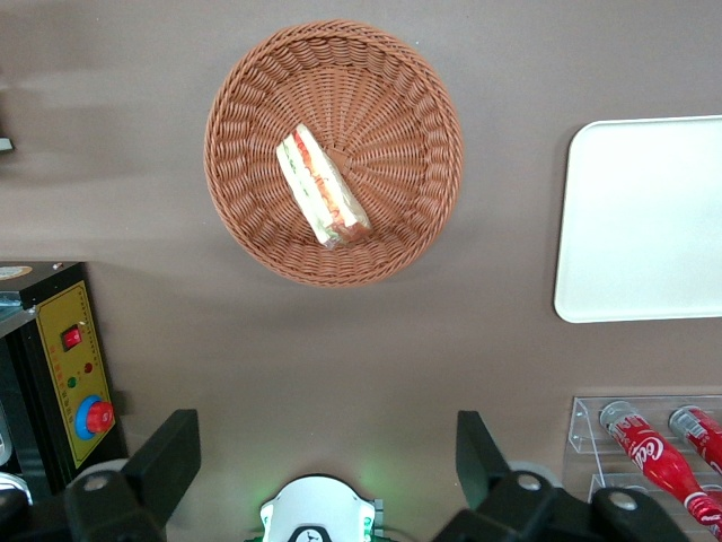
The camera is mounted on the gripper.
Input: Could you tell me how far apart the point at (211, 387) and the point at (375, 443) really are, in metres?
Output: I'd say 0.266 metres.
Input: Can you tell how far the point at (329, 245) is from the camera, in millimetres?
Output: Around 455 millimetres.
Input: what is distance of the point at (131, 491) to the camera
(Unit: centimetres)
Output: Looks like 10.5 centimetres.
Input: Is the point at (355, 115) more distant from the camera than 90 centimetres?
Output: no
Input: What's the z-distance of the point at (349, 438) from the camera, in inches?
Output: It's roughly 26.9 inches from the lens.
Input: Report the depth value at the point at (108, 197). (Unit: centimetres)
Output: The depth is 56.4 centimetres.
